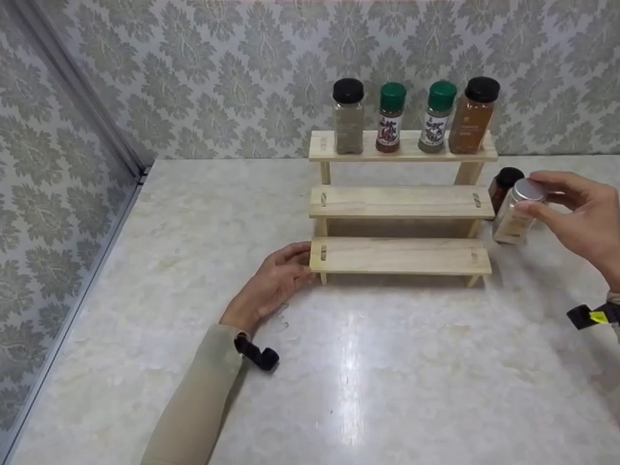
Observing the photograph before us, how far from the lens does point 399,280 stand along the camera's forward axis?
1.924 feet

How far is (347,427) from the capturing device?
46.7 cm

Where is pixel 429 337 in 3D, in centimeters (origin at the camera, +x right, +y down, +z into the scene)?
(18.8, 16.5, 52.4)

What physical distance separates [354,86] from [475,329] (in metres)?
0.414

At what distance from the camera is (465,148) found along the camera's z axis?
19.93 inches

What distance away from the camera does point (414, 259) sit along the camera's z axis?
0.551 m

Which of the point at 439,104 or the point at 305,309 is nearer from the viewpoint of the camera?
the point at 439,104

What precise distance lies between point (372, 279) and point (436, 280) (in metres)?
0.112

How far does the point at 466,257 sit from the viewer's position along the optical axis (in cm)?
54.4

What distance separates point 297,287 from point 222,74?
415 millimetres

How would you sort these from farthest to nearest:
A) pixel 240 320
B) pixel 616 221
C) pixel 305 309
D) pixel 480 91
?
pixel 305 309 → pixel 240 320 → pixel 480 91 → pixel 616 221

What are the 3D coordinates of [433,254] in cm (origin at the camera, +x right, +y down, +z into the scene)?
(20.4, 3.7, 55.0)

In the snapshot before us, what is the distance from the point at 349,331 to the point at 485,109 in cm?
38.6

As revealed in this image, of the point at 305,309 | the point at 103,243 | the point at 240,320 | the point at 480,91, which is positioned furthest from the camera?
the point at 103,243

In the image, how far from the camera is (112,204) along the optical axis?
79.6 centimetres

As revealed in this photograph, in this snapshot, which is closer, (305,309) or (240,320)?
(240,320)

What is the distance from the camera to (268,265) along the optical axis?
0.567m

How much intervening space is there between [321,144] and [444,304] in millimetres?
333

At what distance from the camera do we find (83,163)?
712 millimetres

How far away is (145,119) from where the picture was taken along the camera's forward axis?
0.744 metres

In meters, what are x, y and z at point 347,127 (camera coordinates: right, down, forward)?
(0.055, -0.151, 0.490)

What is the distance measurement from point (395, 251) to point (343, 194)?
0.425ft
